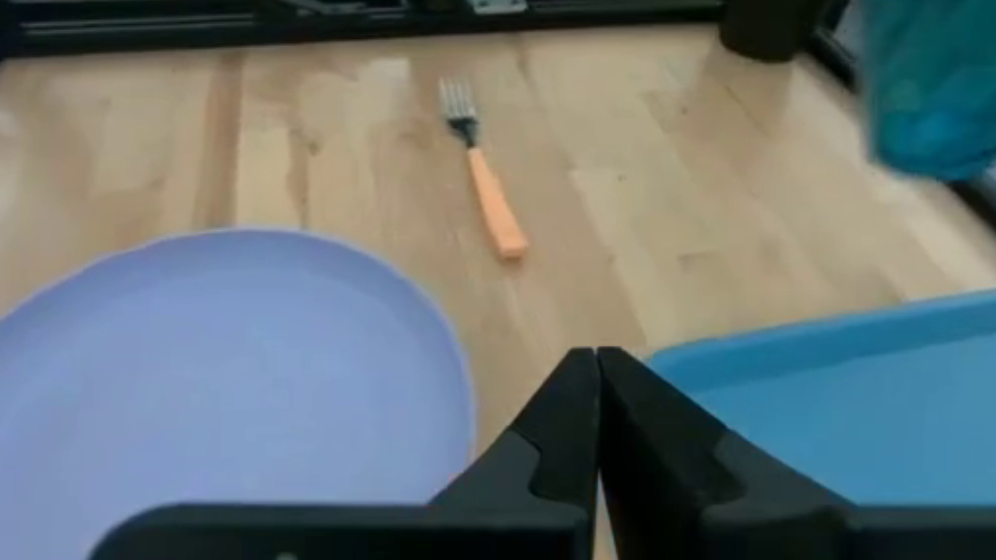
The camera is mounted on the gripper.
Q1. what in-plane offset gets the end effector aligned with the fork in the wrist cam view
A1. 7.1 centimeters to the left; 0.3 centimeters up.

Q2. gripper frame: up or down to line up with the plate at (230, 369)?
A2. Down.

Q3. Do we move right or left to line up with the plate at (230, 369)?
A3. Left.

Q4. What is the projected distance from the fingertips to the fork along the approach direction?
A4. 44.0 centimeters.

